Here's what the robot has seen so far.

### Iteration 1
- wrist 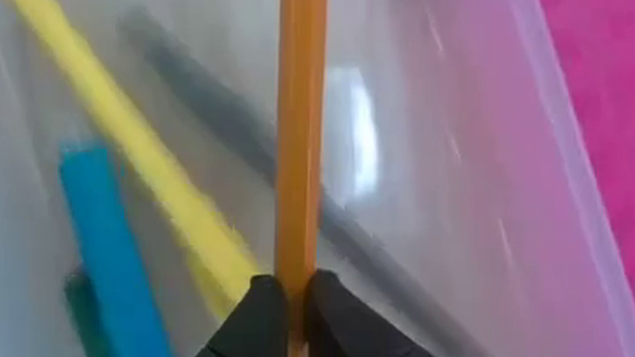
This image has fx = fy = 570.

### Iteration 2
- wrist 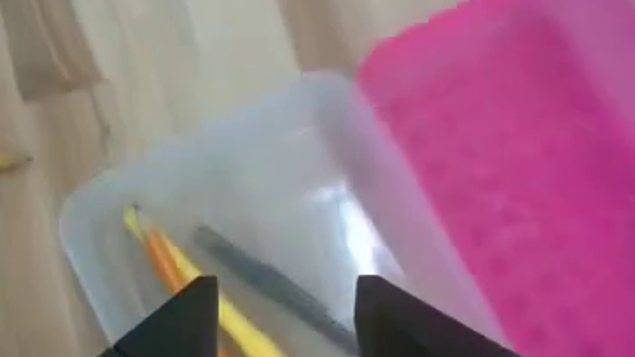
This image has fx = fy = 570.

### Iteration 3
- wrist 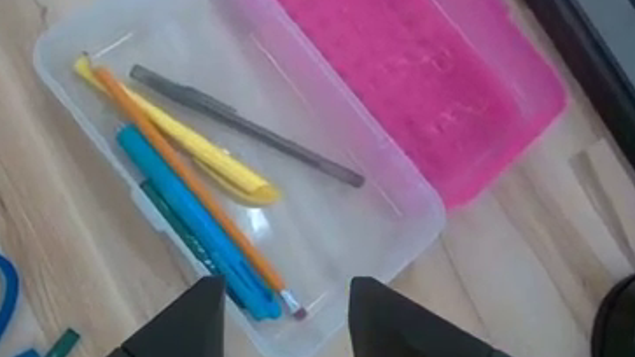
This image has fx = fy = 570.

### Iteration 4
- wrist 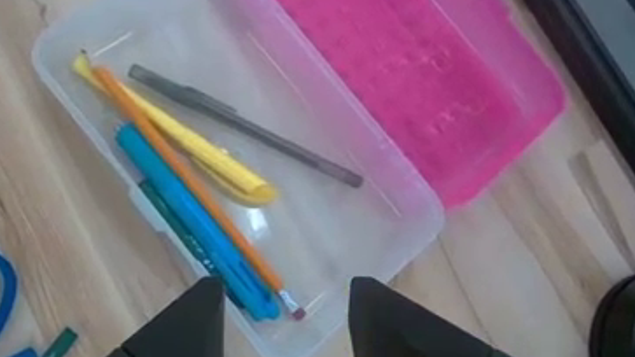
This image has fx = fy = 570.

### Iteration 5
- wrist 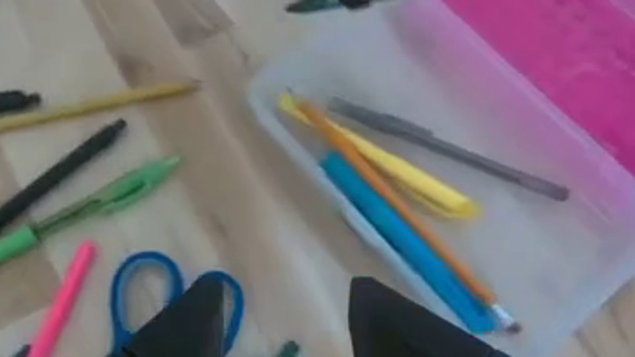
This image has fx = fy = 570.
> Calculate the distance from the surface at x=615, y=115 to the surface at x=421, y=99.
0.123 m
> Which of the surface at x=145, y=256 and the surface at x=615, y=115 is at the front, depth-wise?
the surface at x=145, y=256
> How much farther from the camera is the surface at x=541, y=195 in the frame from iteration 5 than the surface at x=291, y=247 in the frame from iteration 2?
0.113 m
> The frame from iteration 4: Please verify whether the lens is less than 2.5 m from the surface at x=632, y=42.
yes
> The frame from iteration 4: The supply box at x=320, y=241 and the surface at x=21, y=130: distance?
0.180 m
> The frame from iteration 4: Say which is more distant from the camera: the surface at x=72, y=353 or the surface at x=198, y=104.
the surface at x=198, y=104
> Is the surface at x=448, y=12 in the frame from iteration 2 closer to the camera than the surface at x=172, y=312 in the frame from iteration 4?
no
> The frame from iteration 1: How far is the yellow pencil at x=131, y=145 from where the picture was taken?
0.138 m
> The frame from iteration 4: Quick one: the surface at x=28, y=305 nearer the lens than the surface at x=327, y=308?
yes
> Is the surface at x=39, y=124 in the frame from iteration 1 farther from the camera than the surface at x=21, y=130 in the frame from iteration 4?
no
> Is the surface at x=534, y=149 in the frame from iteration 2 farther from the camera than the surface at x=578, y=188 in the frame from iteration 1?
yes
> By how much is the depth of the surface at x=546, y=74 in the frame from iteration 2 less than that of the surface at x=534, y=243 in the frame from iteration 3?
0.106 m
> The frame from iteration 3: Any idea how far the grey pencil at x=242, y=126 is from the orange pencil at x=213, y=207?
0.055 m
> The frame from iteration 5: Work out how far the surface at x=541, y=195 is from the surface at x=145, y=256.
0.238 m
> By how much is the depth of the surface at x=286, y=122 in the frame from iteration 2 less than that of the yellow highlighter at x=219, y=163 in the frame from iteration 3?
0.048 m
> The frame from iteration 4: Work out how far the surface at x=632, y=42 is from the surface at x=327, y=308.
1.776 m
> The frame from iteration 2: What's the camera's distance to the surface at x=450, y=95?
0.280 m
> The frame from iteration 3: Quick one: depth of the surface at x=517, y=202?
0.400 m
